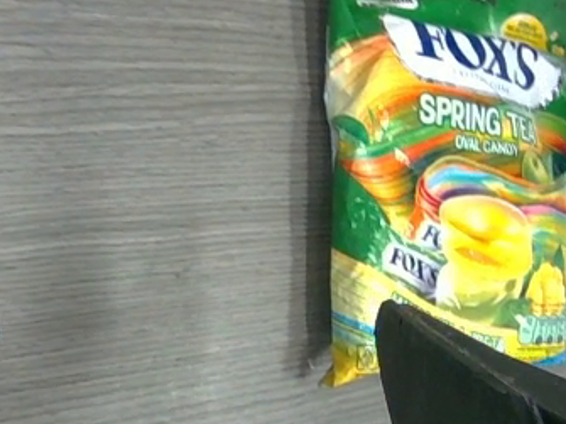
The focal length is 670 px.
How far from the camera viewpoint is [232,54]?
23.8cm

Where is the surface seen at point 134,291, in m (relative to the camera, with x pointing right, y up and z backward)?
(-0.048, -0.026, -0.209)

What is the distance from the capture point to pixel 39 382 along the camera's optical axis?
0.622ft

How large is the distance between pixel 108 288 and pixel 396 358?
10.0cm

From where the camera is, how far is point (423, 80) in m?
0.248

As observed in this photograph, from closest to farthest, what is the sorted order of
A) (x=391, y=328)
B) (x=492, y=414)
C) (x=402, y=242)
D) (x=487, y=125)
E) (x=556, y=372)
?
(x=492, y=414) < (x=391, y=328) < (x=402, y=242) < (x=487, y=125) < (x=556, y=372)

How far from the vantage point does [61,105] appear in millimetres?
202

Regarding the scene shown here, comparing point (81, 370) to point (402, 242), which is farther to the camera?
point (402, 242)

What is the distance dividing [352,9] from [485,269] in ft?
0.352

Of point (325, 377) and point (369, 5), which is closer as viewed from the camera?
point (325, 377)

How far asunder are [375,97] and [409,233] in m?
0.049

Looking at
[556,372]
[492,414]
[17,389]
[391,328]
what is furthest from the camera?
[556,372]

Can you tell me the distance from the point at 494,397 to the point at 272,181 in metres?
0.153

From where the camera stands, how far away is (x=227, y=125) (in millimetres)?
234

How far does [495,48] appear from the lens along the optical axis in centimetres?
27.6

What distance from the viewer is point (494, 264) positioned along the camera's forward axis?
259 millimetres

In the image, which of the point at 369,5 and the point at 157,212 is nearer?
the point at 157,212

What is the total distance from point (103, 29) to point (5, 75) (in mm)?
37

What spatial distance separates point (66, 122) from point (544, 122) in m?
0.196

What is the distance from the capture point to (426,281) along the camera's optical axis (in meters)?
0.240

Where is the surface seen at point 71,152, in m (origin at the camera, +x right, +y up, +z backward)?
(-0.066, 0.019, -0.202)

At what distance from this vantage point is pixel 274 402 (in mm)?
233

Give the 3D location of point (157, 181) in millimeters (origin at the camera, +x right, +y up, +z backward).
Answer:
(-42, 10, -217)
